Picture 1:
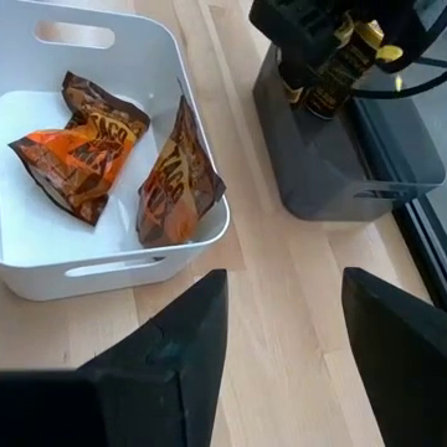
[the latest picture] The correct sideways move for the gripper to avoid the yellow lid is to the left.
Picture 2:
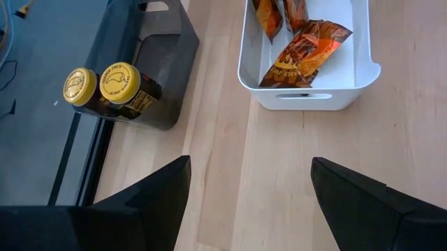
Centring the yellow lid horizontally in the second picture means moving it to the right.
